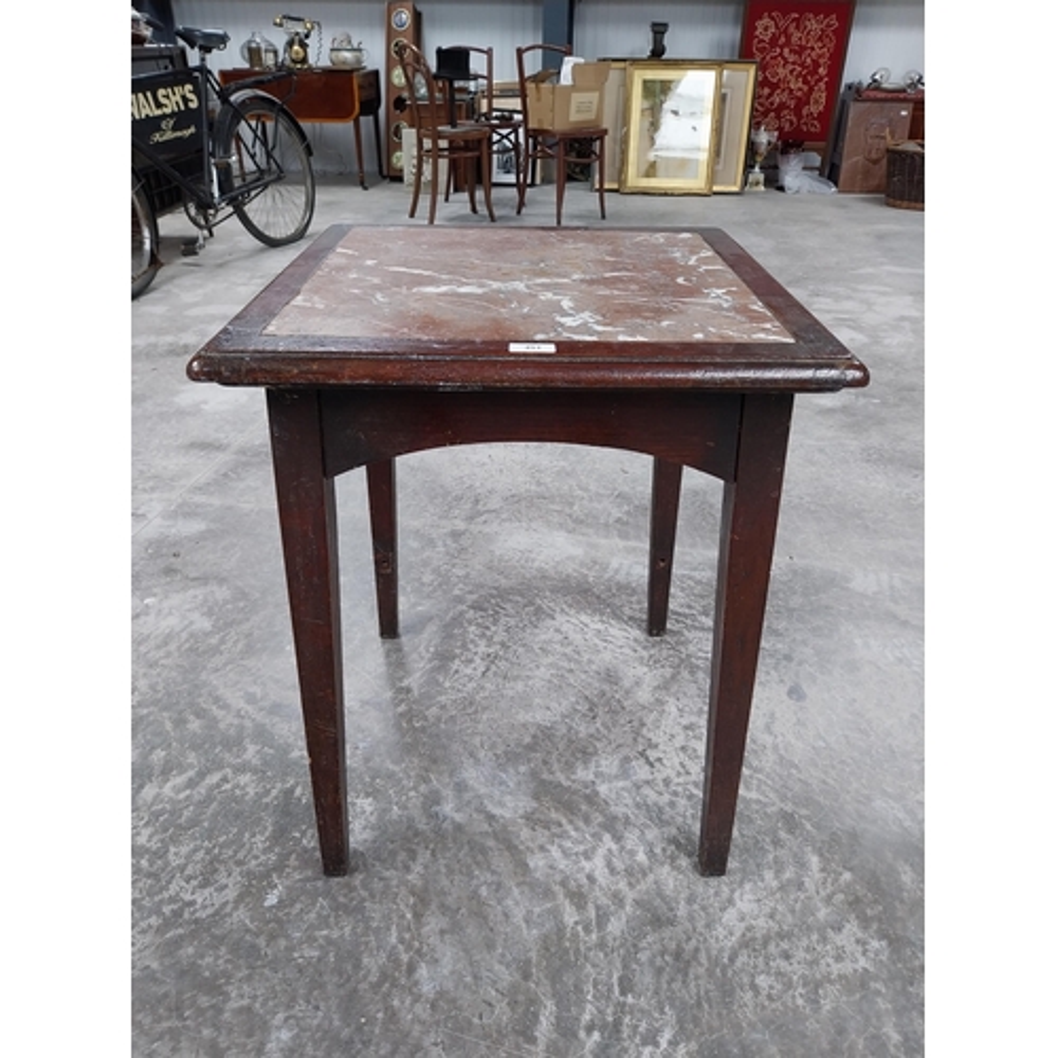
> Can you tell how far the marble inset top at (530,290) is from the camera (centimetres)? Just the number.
137
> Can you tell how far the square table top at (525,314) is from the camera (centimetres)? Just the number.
129
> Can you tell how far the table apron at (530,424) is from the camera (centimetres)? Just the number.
124
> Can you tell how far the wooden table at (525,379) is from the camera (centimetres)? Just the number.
117
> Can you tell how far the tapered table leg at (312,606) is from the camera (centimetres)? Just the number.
132
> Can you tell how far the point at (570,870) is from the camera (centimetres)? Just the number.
146
